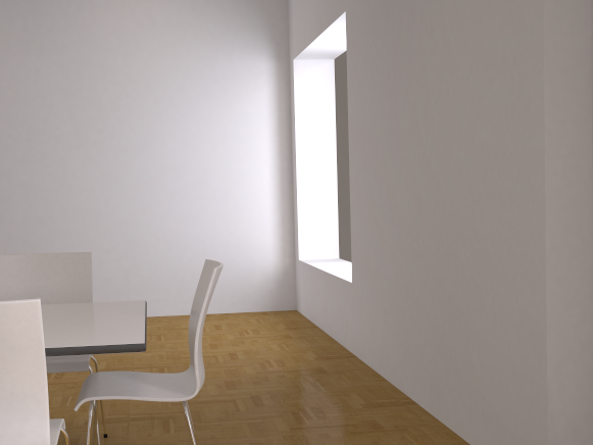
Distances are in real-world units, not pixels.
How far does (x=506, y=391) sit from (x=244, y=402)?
1.83 m

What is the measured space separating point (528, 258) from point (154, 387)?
1516 millimetres

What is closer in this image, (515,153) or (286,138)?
(515,153)

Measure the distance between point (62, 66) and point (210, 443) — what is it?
211 inches

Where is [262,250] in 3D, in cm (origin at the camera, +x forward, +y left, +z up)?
(901, 34, -28)

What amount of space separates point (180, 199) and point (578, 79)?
592 centimetres

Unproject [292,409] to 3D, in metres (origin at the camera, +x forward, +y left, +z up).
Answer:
(4.94, 0.02, -1.03)

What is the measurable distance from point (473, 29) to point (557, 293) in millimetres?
1298

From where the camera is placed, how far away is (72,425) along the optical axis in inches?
185

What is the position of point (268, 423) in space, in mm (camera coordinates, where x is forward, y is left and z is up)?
(4664, 143, -1041)

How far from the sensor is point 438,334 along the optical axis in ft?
15.2

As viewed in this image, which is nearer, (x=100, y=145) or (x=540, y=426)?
(x=540, y=426)

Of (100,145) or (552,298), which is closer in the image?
(552,298)

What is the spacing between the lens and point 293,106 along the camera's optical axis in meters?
8.85

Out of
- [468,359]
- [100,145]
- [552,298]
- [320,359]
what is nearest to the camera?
[552,298]

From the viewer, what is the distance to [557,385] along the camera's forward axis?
3.38m

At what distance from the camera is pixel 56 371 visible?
392 centimetres

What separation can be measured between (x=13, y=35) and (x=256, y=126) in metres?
2.47

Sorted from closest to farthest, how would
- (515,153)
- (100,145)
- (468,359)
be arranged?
(515,153) < (468,359) < (100,145)

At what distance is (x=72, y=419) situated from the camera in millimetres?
4804

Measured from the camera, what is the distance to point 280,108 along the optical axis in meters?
8.99

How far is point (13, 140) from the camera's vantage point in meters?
8.58

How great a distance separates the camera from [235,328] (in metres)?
7.97
